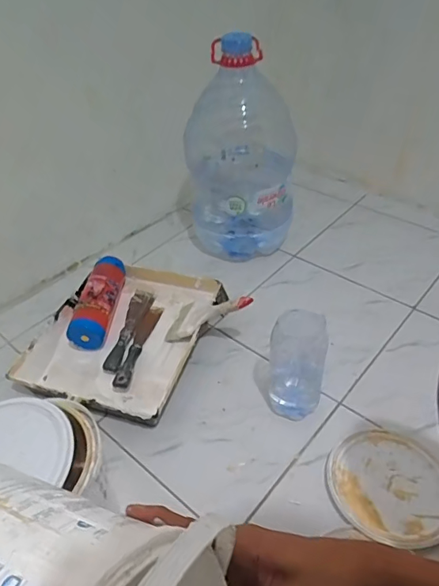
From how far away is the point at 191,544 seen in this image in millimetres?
209

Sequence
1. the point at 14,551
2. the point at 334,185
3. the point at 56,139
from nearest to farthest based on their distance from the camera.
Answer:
1. the point at 14,551
2. the point at 56,139
3. the point at 334,185

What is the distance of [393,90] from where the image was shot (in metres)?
0.743

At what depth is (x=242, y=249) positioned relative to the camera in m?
1.047

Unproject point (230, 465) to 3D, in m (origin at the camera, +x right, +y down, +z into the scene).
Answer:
(0.017, 0.267, 0.705)

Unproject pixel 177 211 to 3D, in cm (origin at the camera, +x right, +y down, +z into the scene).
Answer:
(-11.0, -21.4, 119.5)

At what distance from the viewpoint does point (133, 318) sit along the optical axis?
89.1 centimetres

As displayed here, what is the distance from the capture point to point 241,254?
105.1 cm

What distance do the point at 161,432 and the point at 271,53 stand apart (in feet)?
2.182

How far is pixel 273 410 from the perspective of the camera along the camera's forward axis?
76.9 cm

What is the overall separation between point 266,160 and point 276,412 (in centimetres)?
58.8

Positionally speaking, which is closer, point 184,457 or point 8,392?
point 184,457

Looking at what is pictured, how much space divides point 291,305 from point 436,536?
473 millimetres

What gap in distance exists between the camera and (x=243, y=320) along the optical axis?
3.027 ft

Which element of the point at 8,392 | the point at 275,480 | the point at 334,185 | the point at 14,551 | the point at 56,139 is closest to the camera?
the point at 14,551

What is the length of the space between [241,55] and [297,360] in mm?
574

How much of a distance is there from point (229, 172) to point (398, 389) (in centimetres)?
64.7

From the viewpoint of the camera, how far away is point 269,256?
1062 millimetres

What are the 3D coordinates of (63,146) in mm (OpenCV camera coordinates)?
(-387, -361, 1124)

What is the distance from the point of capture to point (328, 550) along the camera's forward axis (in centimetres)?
32.2

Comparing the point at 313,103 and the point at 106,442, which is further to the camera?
the point at 313,103

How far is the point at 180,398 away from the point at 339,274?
0.459 m

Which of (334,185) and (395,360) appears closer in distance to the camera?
(395,360)
